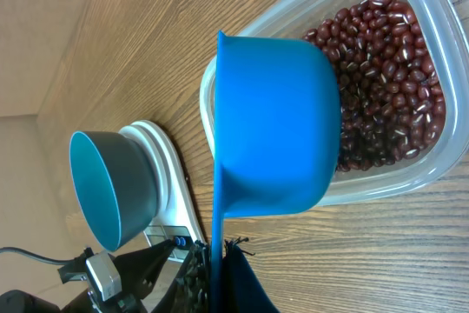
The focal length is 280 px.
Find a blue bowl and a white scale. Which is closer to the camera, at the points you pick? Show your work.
Blue bowl: pixel (115, 183), depth ≈ 31.4 cm
White scale: pixel (175, 224), depth ≈ 39.7 cm
Comparison: 31.4 < 39.7
Answer: blue bowl
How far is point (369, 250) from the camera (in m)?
0.224
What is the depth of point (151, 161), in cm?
36.9
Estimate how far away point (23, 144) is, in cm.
101.0
